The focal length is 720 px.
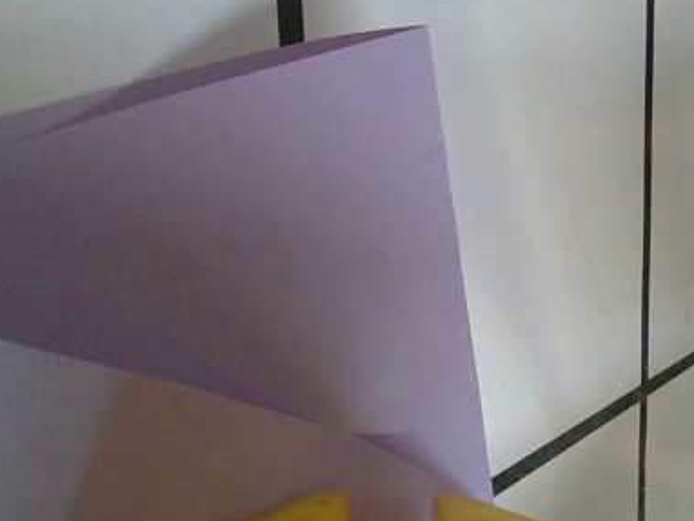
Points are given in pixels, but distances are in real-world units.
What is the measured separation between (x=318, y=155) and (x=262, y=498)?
0.135ft

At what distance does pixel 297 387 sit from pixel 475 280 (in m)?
0.042

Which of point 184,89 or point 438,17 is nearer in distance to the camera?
point 184,89

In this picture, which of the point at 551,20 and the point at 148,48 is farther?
the point at 551,20

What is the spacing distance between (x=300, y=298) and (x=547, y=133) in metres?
0.065

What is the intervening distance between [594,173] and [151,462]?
0.103 metres

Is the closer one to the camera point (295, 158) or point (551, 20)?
point (295, 158)

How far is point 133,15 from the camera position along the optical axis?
7.4cm

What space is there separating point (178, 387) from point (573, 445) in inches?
3.79

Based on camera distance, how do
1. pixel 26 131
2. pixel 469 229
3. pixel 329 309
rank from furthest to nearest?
pixel 469 229 > pixel 329 309 > pixel 26 131

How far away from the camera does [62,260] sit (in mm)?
69

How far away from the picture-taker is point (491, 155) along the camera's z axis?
0.117m

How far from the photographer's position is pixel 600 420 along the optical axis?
0.153 meters

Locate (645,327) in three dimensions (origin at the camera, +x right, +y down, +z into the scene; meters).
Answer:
(0.070, 0.016, 0.165)

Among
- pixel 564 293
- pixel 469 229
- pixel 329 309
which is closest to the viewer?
pixel 329 309

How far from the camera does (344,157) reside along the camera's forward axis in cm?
8.8

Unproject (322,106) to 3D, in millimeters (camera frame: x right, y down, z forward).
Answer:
(-3, -18, 85)

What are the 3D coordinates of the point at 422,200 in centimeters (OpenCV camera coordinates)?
(1.0, -0.8, 9.6)

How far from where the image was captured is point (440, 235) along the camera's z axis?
3.92 inches

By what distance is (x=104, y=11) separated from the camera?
2.83 inches

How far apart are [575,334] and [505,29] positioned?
6.2cm

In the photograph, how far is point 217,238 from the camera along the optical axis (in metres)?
0.079

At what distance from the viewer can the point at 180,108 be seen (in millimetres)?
75
